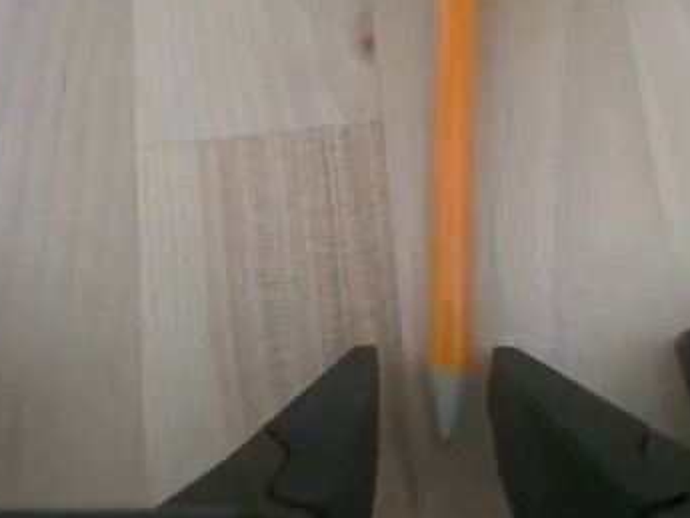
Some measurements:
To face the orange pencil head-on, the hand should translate 0.2 cm right and 6.0 cm up.
